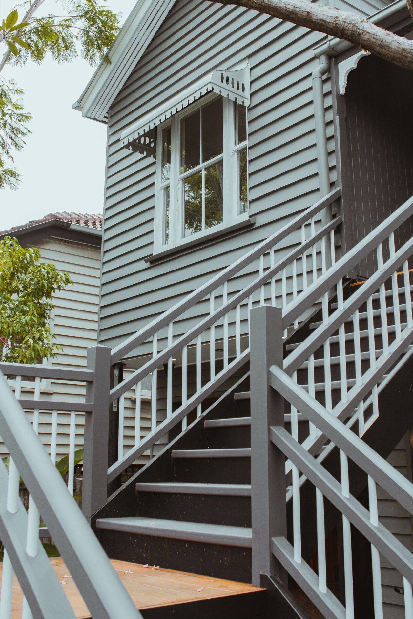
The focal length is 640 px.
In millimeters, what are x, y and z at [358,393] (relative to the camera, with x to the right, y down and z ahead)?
(781, 430, 3311)

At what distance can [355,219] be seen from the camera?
557cm

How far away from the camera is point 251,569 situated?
2.88 m

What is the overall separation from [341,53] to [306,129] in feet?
2.57

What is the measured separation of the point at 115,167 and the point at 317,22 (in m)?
6.44

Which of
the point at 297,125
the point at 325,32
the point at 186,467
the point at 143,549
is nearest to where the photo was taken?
the point at 325,32

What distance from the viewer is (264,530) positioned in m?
2.78

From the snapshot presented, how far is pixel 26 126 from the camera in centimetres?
1729

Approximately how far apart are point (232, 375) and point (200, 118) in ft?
12.3

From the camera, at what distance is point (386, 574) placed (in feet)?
19.0

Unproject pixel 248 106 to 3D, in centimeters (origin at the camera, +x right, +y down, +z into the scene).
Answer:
(45, -219, 677)

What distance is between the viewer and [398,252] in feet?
12.0

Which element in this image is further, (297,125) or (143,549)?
(297,125)

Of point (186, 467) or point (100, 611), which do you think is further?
point (186, 467)

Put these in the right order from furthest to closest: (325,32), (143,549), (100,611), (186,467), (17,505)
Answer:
(186,467)
(143,549)
(325,32)
(17,505)
(100,611)

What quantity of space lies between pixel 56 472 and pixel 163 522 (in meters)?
2.34

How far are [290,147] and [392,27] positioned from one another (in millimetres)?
1496

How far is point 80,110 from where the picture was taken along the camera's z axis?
954 centimetres

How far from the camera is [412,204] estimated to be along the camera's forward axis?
398 cm

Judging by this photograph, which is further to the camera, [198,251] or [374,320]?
[198,251]

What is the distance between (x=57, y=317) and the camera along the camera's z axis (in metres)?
12.1

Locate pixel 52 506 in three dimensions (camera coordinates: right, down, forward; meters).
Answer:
(-0.34, 0.43, 1.46)

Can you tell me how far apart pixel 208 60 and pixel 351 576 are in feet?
21.3
